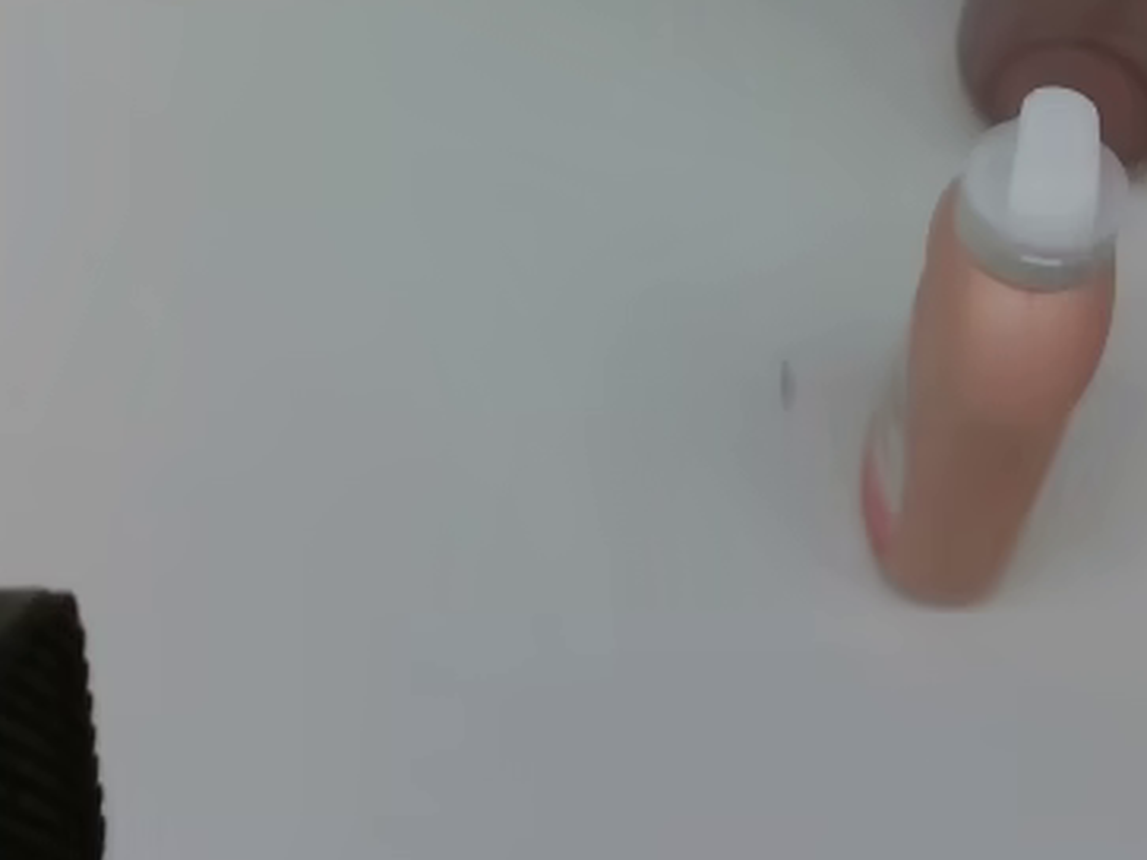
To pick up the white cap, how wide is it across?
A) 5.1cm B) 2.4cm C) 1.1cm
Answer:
B)
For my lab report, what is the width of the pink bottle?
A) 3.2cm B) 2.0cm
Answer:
A)
